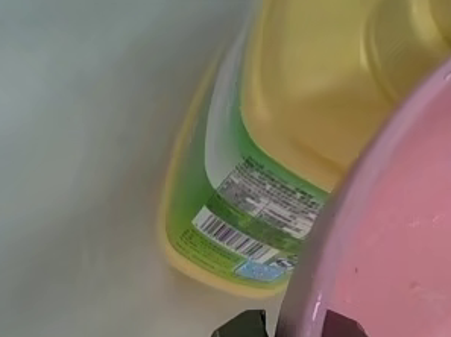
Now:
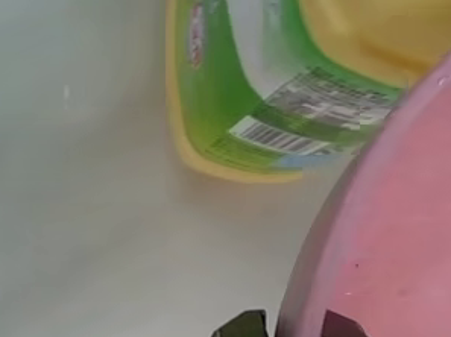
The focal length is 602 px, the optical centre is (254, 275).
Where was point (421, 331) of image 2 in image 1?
out of view
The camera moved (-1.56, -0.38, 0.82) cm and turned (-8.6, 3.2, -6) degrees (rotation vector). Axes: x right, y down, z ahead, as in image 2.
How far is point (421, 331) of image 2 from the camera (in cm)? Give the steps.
Match in image 1: out of view, so can't triangulate
Depth ≈ 13.0 cm
